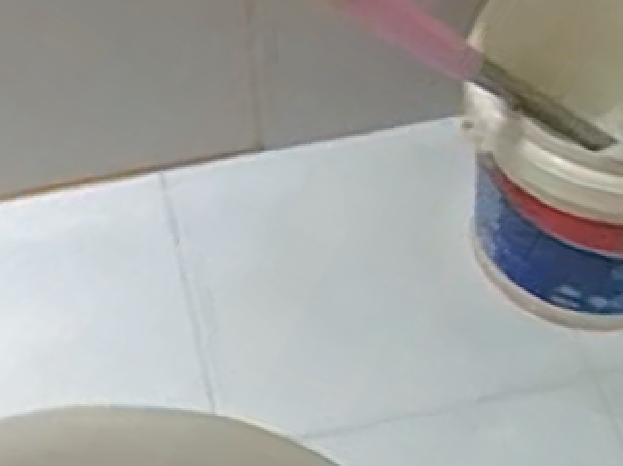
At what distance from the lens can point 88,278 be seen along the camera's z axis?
1042mm

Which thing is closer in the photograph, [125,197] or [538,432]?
[538,432]

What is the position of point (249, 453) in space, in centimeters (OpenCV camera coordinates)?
(-2.2, 7.9, 43.2)

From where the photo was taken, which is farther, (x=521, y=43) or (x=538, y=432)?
(x=521, y=43)

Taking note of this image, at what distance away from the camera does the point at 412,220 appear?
3.463 ft

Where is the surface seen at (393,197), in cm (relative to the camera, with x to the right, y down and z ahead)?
(7.3, -3.2, 107.9)

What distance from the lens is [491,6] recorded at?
104.2 centimetres

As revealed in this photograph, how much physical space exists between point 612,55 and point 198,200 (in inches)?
14.97

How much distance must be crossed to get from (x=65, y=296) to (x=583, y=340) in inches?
17.24

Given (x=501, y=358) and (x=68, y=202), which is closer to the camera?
(x=501, y=358)

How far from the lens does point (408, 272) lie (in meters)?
1.007

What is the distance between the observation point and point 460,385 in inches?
37.51

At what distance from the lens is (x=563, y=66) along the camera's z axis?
107.0 centimetres

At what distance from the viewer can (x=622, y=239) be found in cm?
88.7

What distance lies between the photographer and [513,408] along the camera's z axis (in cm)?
93.5

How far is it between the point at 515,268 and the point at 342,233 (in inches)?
6.11

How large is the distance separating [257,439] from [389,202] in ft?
2.144

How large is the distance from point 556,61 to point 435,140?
13.0 centimetres

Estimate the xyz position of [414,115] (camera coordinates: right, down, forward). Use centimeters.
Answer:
(9.6, -10.9, 113.5)

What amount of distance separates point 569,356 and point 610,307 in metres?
0.050

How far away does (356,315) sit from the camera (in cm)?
98.4
